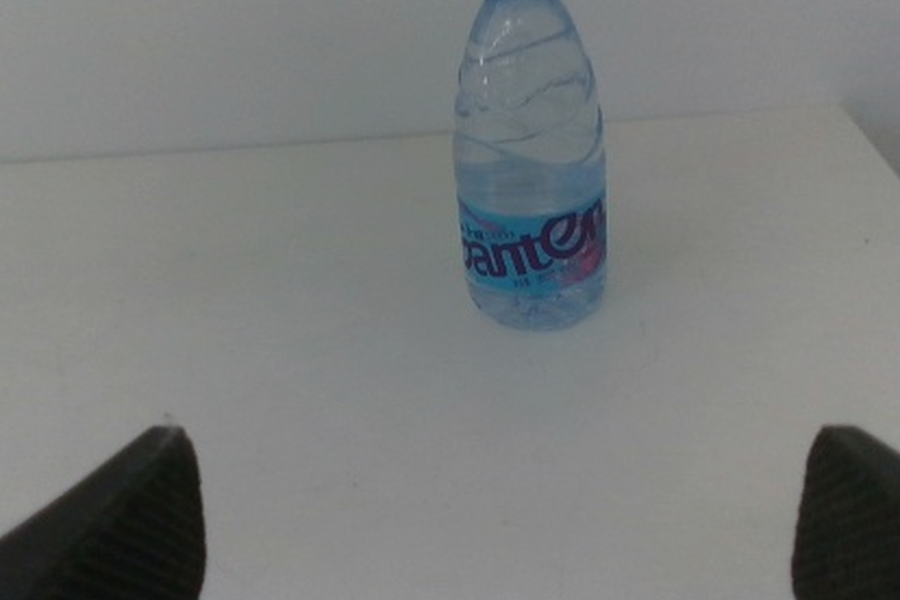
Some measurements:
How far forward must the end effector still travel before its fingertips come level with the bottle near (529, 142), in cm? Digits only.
28.3

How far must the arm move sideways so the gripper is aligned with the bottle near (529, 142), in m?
0.025 right

